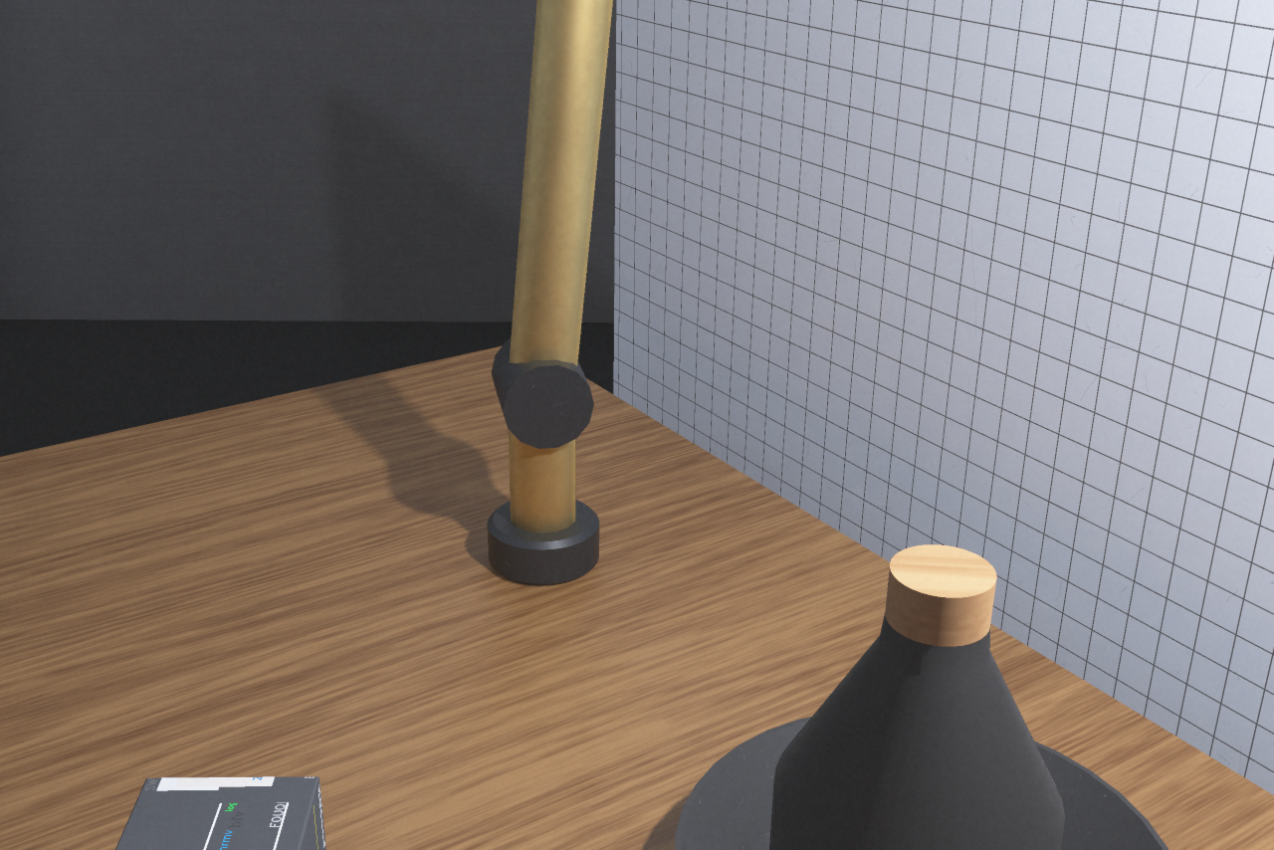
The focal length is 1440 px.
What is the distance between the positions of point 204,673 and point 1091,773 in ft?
1.737

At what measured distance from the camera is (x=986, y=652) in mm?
413

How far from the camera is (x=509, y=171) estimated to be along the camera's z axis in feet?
12.803

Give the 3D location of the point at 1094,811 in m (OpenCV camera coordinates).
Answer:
(0.235, 0.199, 0.742)

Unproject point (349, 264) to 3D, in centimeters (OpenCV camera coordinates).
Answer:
(-79.7, -44.6, 400.1)

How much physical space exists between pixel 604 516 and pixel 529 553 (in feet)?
0.399

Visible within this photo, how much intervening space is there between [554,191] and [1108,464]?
427 millimetres

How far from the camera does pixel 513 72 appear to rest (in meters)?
3.793

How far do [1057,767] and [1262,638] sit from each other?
24.6cm

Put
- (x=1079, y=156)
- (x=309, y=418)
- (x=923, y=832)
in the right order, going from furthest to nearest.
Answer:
(x=309, y=418), (x=1079, y=156), (x=923, y=832)

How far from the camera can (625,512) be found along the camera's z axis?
3.625ft

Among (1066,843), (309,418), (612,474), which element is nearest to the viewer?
(1066,843)

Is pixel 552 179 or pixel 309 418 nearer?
pixel 552 179

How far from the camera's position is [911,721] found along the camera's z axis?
1.339ft

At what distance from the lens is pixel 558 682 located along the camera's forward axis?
2.945 ft

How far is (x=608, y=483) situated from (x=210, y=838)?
0.674 metres

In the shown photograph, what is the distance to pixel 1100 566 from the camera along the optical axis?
102.6 centimetres

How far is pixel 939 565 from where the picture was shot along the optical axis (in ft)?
1.356

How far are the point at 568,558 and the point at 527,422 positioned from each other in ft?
0.350

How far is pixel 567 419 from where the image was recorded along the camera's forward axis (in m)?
0.958

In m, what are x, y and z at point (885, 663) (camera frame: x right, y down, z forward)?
(0.072, 0.069, 0.416)

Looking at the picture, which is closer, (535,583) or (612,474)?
(535,583)

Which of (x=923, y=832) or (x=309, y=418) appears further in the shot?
(x=309, y=418)
